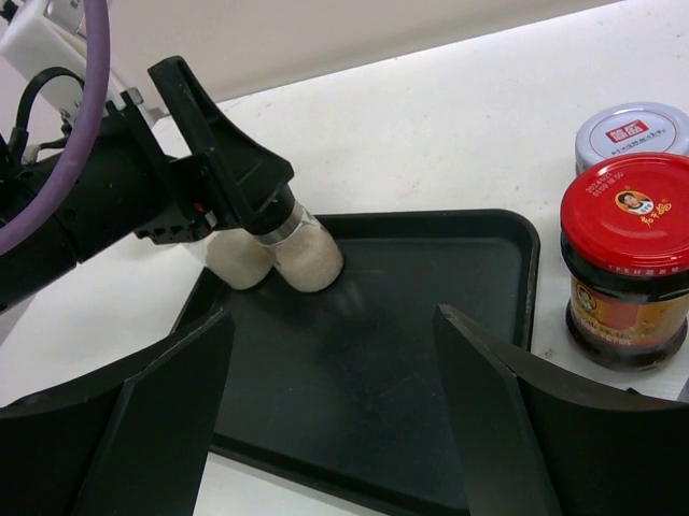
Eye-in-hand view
What lateral offset do the fingertips have to make up to be aligned with the brown red-lidded jar located at (621, 269)? [centimeters]

Right by 12.3 centimetres.

Of the white shaker located at (233, 262) and the silver-lidded jar located at (632, 134), which is nearer to your fingertips?

The silver-lidded jar.

Given the gripper's current pointing direction, how far ahead of the fingertips is the brown red-lidded jar located at (621, 269)? [centimeters]

3.1 centimetres.

